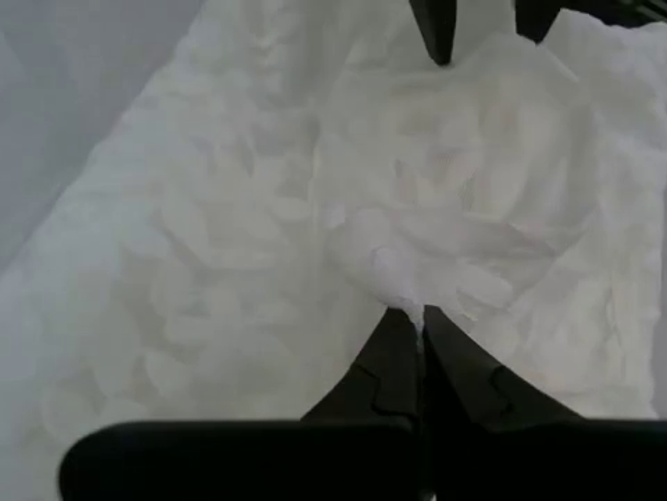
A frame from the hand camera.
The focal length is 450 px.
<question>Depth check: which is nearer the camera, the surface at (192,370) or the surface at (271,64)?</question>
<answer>The surface at (192,370).</answer>
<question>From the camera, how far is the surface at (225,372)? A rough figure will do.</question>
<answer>Around 0.15 m.</answer>
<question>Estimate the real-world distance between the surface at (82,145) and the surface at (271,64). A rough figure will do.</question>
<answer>Around 0.08 m.</answer>
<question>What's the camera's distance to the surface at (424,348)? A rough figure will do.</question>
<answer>Around 0.08 m.</answer>
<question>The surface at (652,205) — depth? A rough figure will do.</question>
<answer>Around 0.20 m.</answer>
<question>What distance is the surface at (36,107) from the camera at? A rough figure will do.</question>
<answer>Around 0.17 m.</answer>
